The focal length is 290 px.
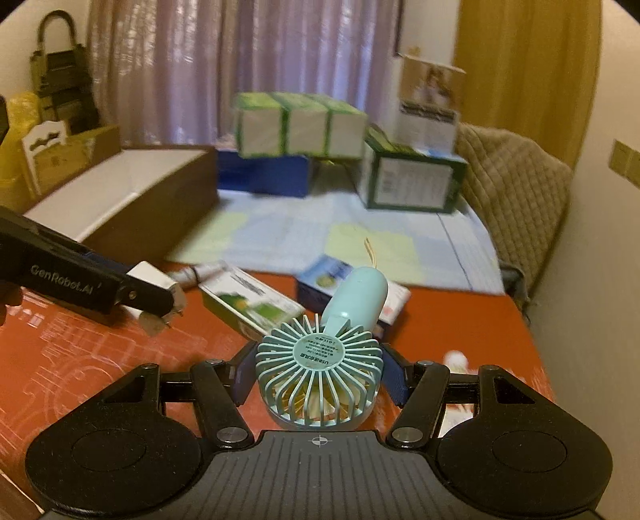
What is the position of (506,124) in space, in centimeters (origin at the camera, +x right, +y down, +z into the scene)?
(51.1, -41.7, 62.2)

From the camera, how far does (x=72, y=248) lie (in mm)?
163

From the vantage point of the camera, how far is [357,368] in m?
0.123

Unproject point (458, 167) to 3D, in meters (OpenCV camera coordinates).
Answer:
(0.278, -0.219, 0.527)

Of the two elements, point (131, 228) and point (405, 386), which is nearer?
point (405, 386)

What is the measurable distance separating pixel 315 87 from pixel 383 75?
353mm

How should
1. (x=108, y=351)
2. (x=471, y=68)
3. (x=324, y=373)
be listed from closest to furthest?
1. (x=324, y=373)
2. (x=108, y=351)
3. (x=471, y=68)

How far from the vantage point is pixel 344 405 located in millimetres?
116

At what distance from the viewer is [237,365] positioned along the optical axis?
10.4 cm

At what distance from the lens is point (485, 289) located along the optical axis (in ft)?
1.345

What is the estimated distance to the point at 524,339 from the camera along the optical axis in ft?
1.107

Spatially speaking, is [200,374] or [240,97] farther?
[240,97]

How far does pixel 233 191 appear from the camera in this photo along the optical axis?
0.601 m

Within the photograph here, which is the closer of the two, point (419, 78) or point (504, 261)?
point (419, 78)

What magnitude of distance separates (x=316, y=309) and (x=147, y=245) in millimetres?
244

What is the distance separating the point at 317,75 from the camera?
49.81 inches

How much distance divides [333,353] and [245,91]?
1610 mm

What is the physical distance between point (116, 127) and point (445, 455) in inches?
58.06

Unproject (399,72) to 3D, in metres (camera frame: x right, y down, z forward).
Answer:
(0.147, -0.376, 0.443)

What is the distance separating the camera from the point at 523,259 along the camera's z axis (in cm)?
77.5

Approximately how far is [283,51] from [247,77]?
0.765 ft

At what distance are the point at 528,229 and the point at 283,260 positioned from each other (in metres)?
0.746

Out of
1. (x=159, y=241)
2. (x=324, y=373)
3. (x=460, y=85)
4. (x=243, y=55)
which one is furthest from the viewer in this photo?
(x=243, y=55)
